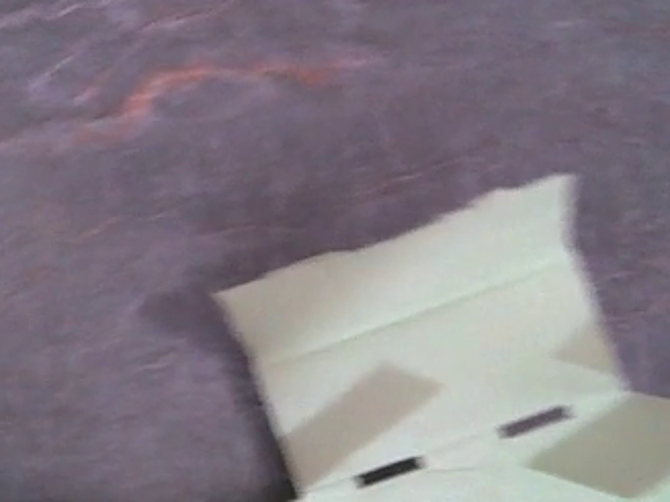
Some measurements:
Prompt: Depth estimate for the spot at pixel 25,154, please. Measure in centimeters. Round it.
Response: 23

Prompt: Which one is less deep in the scene, the spot at pixel 654,222 or the spot at pixel 390,80?
Response: spot at pixel 390,80

Prompt: Please report the distance between the lens and the spot at pixel 261,335. Measure in centimeters. Round it.
Response: 23

Prompt: Work out which of the spot at pixel 66,181 and the spot at pixel 298,72 is closer to the camera.
Response: spot at pixel 66,181

Prompt: So how far away from us is the spot at pixel 466,224 in this picture in centimeters? Round it.
Response: 21

Prompt: What is the distance between the spot at pixel 66,181 and the spot at pixel 261,335, measured point to point in centimeters? Round it.
Response: 7

Prompt: How far apart, point to point, are the spot at pixel 466,224 and the spot at pixel 654,222 in centimeters? Round it.
Response: 17

